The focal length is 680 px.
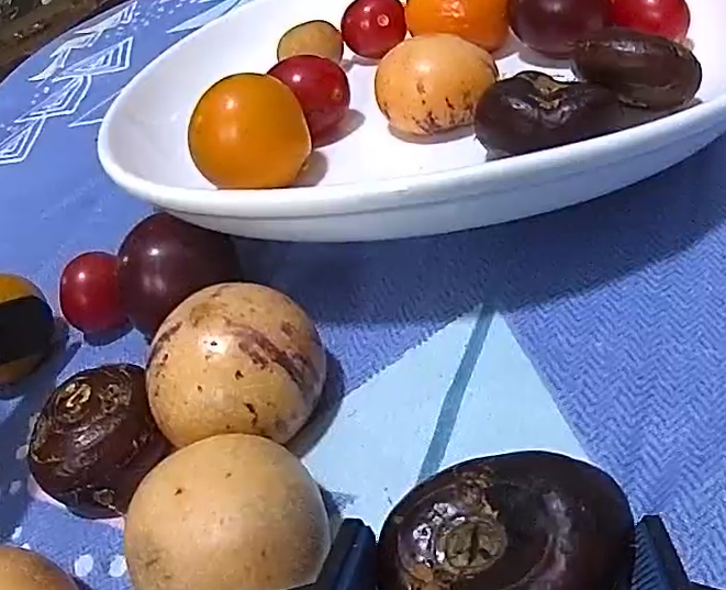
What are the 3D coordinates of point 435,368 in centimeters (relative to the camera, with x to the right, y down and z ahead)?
(1.8, 1.8, 16.7)

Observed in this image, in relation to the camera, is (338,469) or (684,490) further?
(338,469)

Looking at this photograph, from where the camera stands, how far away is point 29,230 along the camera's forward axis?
313 mm

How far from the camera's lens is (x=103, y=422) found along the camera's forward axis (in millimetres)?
160

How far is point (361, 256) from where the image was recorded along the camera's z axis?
0.679 feet

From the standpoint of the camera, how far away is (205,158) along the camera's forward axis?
20.3cm

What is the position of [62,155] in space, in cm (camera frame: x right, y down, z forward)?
(-18.3, -8.5, 37.3)

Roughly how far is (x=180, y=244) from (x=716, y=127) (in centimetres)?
15.2

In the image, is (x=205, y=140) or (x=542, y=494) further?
(x=205, y=140)

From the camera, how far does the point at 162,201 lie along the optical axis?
0.177 m

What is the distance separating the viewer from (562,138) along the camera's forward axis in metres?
0.173

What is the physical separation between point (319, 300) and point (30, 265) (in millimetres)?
165

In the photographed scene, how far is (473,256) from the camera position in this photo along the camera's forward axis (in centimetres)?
19.2

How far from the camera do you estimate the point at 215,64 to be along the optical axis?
306 millimetres

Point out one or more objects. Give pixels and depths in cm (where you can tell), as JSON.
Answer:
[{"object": "dark water chestnut", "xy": [504, 563]}, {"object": "white dish", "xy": [391, 206], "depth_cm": 15.0}]

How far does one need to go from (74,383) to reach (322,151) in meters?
0.114

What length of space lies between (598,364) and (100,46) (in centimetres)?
53.3

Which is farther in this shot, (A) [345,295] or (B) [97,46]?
(B) [97,46]
